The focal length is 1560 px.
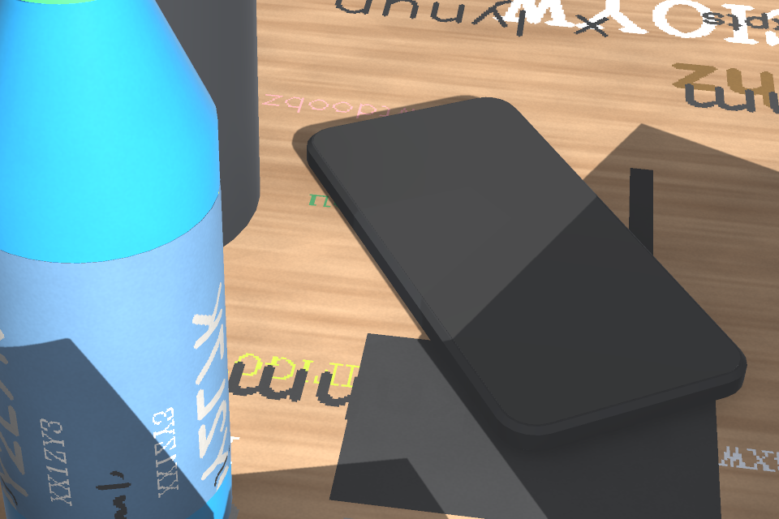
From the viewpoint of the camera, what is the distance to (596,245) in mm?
439

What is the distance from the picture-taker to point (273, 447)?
1.251ft

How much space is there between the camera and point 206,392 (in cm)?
32.8

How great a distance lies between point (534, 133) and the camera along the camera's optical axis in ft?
1.592

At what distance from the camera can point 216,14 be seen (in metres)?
0.402

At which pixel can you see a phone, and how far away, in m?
(522,274), 0.427 m

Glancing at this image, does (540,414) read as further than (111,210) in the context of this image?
Yes

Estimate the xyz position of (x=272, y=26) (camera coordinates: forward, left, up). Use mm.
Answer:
(552, 42, 83)

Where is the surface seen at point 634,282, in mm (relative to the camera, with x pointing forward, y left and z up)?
(426, -67, -6)

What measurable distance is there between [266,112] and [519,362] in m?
0.150

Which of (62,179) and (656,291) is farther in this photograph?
(656,291)

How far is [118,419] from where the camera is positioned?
0.315 metres

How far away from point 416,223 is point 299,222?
0.036m

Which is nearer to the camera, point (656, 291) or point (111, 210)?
point (111, 210)

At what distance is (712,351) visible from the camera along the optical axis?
1.323 ft

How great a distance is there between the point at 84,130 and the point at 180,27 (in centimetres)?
12.1

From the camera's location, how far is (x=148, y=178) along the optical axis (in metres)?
0.285

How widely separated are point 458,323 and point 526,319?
1.8 cm
